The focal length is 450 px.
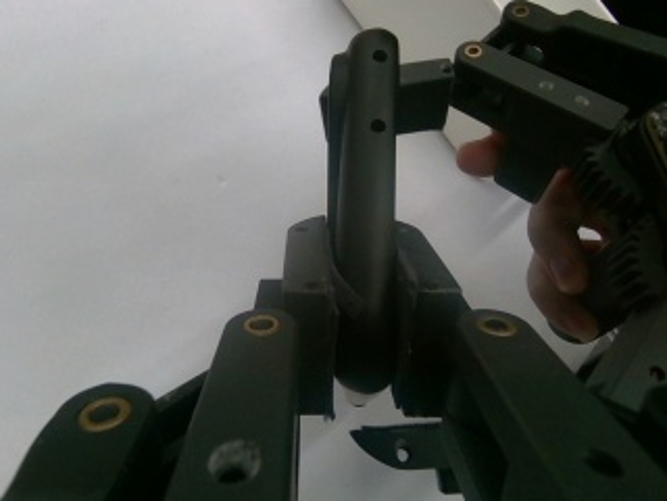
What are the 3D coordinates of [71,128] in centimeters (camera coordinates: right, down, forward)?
(-14.3, -6.7, 23.8)

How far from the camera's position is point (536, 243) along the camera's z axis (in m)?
0.176

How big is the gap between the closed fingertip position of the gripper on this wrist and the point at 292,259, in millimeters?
22

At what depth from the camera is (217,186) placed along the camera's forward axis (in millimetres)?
263

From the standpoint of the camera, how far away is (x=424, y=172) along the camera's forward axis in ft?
1.087

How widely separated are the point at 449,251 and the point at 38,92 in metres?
0.270

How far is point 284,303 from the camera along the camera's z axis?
8.2cm

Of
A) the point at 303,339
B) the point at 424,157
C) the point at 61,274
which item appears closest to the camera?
the point at 303,339

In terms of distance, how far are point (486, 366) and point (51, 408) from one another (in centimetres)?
20.9

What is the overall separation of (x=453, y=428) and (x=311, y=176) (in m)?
0.230

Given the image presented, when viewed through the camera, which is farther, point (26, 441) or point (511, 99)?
point (26, 441)

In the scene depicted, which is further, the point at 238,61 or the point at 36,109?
the point at 238,61

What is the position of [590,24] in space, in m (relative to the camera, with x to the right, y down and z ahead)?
(0.079, -0.070, 0.145)

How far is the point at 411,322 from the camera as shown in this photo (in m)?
0.084

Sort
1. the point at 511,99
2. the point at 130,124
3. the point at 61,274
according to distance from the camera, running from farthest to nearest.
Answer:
the point at 130,124 > the point at 61,274 > the point at 511,99

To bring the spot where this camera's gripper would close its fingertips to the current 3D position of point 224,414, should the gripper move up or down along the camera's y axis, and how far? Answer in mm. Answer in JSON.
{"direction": "down", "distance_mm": 18}

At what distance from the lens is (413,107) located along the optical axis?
145mm

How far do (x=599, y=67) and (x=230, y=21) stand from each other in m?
0.238

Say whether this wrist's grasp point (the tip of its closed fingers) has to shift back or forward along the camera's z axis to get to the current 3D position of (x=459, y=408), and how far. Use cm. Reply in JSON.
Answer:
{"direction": "back", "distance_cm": 3.6}

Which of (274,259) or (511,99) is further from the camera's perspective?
(274,259)

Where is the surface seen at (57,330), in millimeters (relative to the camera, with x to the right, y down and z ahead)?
(-133, 39, 208)

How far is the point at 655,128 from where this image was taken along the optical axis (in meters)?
0.120

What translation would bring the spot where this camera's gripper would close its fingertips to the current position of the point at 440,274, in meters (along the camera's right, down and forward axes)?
(0.018, 0.003, -0.023)

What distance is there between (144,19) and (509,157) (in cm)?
24.2

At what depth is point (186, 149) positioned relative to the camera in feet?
0.859

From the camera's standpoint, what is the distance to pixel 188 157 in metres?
0.260

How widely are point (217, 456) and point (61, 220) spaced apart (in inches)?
8.56
